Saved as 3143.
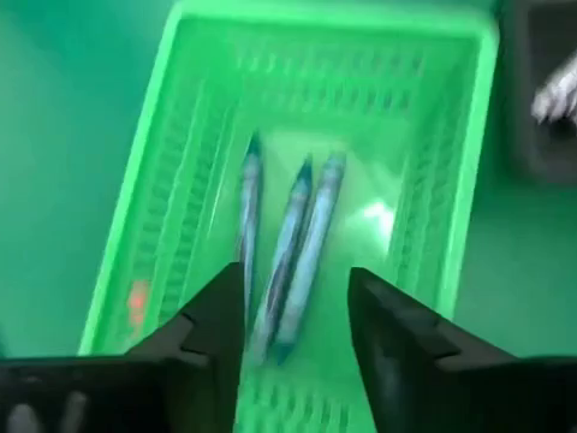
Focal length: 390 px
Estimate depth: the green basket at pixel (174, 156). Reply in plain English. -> That's 0.154 metres.
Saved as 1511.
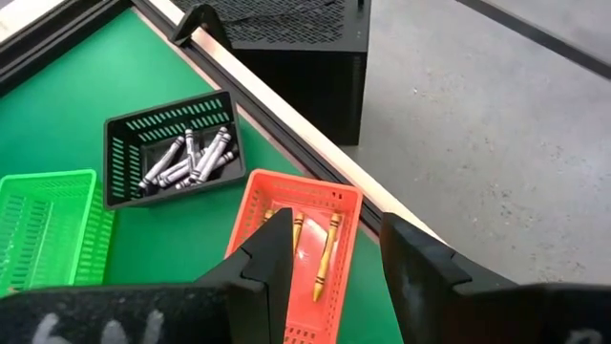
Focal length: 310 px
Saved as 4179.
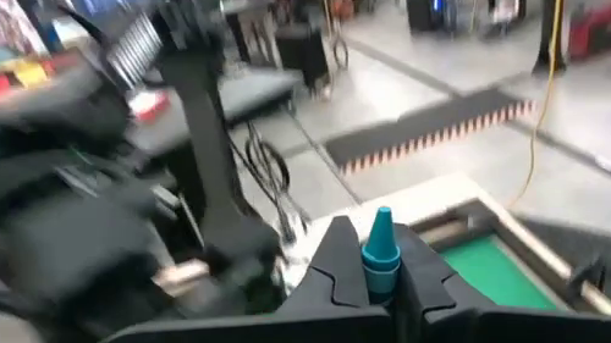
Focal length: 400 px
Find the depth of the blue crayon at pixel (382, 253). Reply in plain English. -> Around 0.084 metres.
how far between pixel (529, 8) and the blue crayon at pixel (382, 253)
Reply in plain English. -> I get 5.123 metres.
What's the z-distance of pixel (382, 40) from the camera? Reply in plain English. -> Around 4.956 metres.
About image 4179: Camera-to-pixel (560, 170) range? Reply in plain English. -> 1.989 metres or so.
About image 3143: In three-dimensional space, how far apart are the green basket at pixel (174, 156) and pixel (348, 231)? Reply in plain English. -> About 0.081 metres.
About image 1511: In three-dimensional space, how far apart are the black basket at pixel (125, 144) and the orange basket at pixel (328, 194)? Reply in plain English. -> Roughly 0.256 metres.
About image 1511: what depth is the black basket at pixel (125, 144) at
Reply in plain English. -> 0.371 metres, roughly.
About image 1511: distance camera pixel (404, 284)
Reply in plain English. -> The camera is 0.080 metres from pixel (404, 284).
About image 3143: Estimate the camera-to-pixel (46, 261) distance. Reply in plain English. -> Looks like 0.206 metres.
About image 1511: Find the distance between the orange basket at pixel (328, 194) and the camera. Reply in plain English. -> Close to 0.314 metres.
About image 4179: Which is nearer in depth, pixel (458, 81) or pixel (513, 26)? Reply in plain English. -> Should be pixel (458, 81).
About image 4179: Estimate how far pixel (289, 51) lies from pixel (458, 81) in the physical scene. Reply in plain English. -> Somewhere around 1.569 metres.
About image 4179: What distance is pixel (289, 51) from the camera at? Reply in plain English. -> Approximately 3.737 metres.
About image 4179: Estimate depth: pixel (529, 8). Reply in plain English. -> Somewhere near 4.184 metres.
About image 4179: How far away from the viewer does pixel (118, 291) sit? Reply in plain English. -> Around 0.222 metres.
